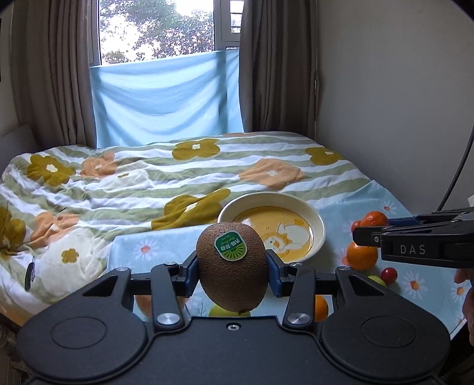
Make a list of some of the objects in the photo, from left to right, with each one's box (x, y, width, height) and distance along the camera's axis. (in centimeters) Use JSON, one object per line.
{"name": "floral bedspread", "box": [0, 132, 370, 193], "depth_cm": 79.4}
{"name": "light blue cloth", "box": [90, 49, 153, 99], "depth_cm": 138.5}
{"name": "light blue cloth", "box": [107, 181, 363, 152], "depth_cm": 32.1}
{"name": "white bowl", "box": [217, 192, 109, 70], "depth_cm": 46.1}
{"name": "gray curtain", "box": [239, 0, 80, 139], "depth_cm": 138.8}
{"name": "orange fruit", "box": [315, 295, 14, 27], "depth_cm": 24.1}
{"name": "orange fruit", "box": [346, 242, 32, 29], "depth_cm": 31.8}
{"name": "orange fruit", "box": [360, 211, 29, 15], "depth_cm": 18.9}
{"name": "red cherry tomato", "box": [380, 267, 18, 18], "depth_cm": 29.5}

